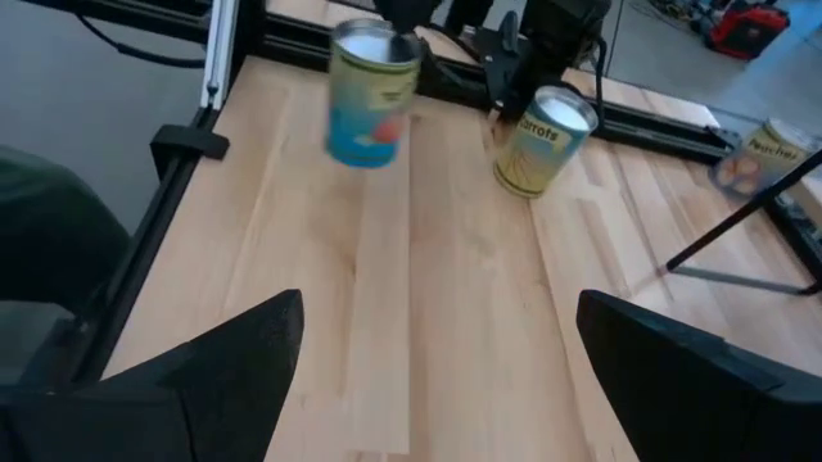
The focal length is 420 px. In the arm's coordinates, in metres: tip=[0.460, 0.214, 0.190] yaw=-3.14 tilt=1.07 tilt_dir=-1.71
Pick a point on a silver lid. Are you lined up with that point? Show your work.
Silver lid: at (366, 37)
Where the gripper would land, going straight down: below the picture
Offset right in the picture ~ -0.030 m
Offset up in the picture ~ 0.292 m
Picture right, in the arm's axes = (cos(yaw), sin(yaw)) = (cos(-3.14), sin(-3.14)) = (-1.000, -0.002)
Picture up, in the arm's axes = (-sin(yaw), cos(yaw)) = (0.002, -1.000)
Move = offset right * picture right + offset up * picture up = -0.030 * (-1.000, -0.002) + 0.292 * (0.002, -1.000) = (0.031, -0.292) m
Target = tip + move = (0.460, 0.214) + (0.031, -0.292) = (0.491, -0.078) m
Length of the move = sqrt(0.031**2 + (-0.292)**2) = 0.294 m
Lined up (within 0.02 m)? 0.294 >= 0.02, so no
